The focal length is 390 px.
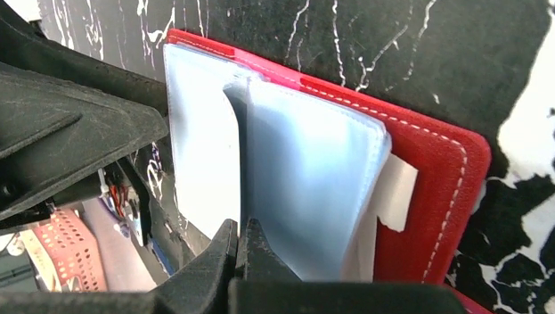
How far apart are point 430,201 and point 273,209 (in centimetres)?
6.2

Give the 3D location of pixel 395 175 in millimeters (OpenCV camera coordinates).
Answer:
(30, 5, 100)

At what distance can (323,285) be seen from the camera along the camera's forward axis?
0.110 ft

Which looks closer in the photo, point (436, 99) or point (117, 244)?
point (436, 99)

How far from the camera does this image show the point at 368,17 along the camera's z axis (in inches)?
4.00

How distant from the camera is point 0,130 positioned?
156 millimetres

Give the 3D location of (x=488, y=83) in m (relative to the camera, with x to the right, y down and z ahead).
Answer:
(0.043, -0.015, 0.082)

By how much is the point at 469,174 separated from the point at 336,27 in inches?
2.10

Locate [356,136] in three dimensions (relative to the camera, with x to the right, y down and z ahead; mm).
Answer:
(21, -5, 103)

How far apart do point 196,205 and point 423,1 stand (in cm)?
14.0

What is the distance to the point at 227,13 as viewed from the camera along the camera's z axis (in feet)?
0.500

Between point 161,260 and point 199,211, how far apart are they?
16.2 centimetres

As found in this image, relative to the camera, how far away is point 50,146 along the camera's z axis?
0.163 meters

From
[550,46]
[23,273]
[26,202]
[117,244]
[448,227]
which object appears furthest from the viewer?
[23,273]

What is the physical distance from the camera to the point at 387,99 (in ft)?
0.337

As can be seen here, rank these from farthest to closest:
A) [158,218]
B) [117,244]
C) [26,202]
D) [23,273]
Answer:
[23,273]
[117,244]
[158,218]
[26,202]

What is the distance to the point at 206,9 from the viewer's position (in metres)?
0.165

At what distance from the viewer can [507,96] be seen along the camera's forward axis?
80mm

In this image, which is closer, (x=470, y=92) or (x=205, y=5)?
(x=470, y=92)

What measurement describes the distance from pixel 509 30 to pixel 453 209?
39mm

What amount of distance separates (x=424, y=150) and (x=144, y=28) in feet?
0.613

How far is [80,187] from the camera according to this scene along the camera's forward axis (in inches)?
14.14
